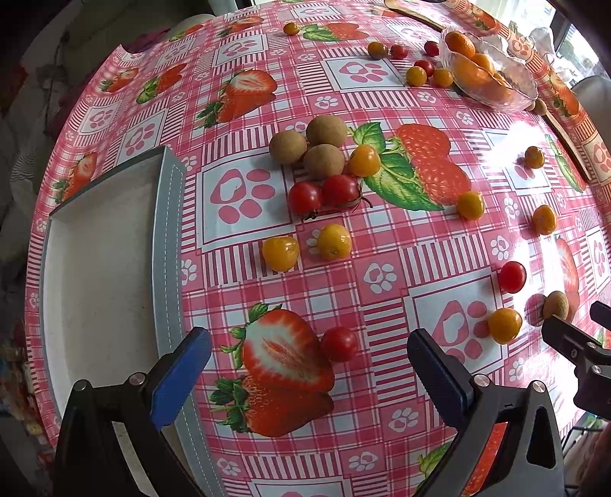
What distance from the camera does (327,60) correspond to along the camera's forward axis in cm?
18.3

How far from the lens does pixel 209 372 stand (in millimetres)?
134

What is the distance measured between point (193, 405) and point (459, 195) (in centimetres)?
22.8

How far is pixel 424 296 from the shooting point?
0.13m

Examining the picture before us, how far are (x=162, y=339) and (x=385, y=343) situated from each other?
0.13m

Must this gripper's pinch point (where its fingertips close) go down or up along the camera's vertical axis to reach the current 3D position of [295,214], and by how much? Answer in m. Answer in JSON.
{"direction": "up", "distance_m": 0.063}

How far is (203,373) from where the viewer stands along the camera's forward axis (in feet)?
0.44

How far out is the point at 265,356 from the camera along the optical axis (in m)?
0.13

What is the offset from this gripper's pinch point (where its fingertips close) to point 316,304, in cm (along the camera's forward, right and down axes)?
(0.6, 0.5, -1.0)

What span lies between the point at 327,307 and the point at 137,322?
143mm

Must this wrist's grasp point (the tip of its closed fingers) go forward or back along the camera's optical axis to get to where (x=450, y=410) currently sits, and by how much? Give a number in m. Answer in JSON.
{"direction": "back", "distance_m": 0.071}

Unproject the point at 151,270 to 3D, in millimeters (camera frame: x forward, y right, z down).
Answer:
(113, -89, 5)

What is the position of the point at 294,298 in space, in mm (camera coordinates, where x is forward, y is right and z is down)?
(138, -8, 22)

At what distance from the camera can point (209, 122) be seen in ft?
0.58

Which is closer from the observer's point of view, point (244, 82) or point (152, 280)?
point (152, 280)

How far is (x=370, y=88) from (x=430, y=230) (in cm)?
14.2

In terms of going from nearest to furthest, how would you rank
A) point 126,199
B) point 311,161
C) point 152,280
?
point 152,280 → point 311,161 → point 126,199

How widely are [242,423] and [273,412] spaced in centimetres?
2.4

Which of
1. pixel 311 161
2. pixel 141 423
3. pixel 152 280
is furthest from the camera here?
pixel 311 161

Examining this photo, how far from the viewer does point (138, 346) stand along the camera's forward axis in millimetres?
137

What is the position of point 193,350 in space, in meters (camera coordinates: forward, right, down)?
(0.089, -0.050, 0.039)

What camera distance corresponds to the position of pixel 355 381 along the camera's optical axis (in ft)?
0.41

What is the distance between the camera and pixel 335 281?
0.452ft

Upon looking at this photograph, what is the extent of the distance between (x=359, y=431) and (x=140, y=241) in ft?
0.69

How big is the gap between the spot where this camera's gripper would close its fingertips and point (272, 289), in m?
0.03

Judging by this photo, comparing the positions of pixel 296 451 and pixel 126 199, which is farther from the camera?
pixel 126 199

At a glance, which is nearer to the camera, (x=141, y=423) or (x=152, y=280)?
(x=141, y=423)
